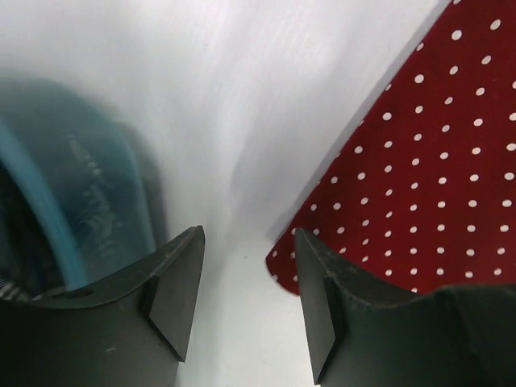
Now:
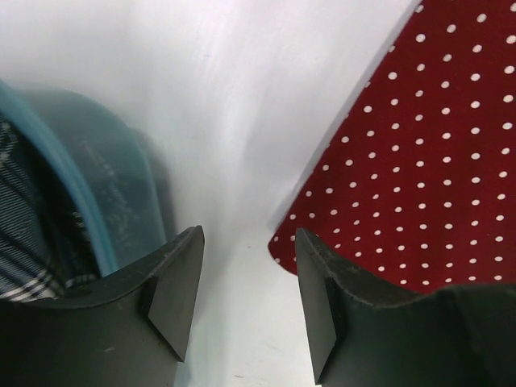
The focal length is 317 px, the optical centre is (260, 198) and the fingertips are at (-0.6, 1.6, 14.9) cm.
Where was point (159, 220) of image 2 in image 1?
[147, 226]
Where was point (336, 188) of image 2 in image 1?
[345, 203]
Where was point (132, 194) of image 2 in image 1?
[118, 197]
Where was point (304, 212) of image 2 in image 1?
[307, 226]
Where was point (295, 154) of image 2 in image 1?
[300, 162]
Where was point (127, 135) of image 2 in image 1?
[116, 130]
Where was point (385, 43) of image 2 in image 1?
[413, 39]
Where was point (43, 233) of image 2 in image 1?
[12, 241]
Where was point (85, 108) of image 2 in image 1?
[69, 100]
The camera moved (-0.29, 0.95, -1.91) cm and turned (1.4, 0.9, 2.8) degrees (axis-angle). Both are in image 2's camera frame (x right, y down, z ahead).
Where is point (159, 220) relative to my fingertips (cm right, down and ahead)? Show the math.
Match in image 1: (147, 226)
Lens distortion: small
Without the rotation = (147, 226) rotated by (-1.4, -0.9, -2.8) degrees = (143, 240)
Parallax in y = 240 − 220 = 20 px
Pixels from centre = 240 − 198 = 42 px
Depth = (focal length × move down − pixels from centre × move ahead) / parallax = (317 × 0.95 − 42 × (-1.91)) / 20 = (301.15 − (-80.22)) / 20 = 381.37 / 20 = 19.1 cm
Right of the camera = (x − centre x) × depth / focal length = (159 − 260) × 19.1 / 317 = -6.1 cm
Down from the camera = (y − centre y) × depth / focal length = (220 − 198) × 19.1 / 317 = 1.3 cm
From the fingertips = (right, down, depth) − fingertips = (-6.1, 1.3, 19.1) − (-0.6, 1.6, 14.9) = (-5.5, -0.3, 4.2) cm
If I closed now, would that point be between the fingertips? no
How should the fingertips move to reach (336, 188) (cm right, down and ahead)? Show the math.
Match in image 1: (345, 203)
Lens distortion: small
Without the rotation = (345, 203) rotated by (-1.4, -0.9, -2.8) degrees = (340, 207)
Parallax in y = 207 − 188 = 19 px
Pixels from centre = 207 − 198 = 9 px
Depth = (focal length × move down − pixels from centre × move ahead) / parallax = (317 × 0.95 − 9 × (-1.91)) / 19 = (301.15 − (-17.19)) / 19 = 318.34 / 19 = 16.8 cm
Right of the camera = (x − centre x) × depth / focal length = (336 − 260) × 16.8 / 317 = 4.0 cm
Down from the camera = (y − centre y) × depth / focal length = (188 − 198) × 16.8 / 317 = -0.5 cm
From the fingertips = (right, down, depth) − fingertips = (4.0, -0.5, 16.8) − (-0.6, 1.6, 14.9) = (4.6, -2.1, 1.9) cm
If I closed now, would that point be between the fingertips? no
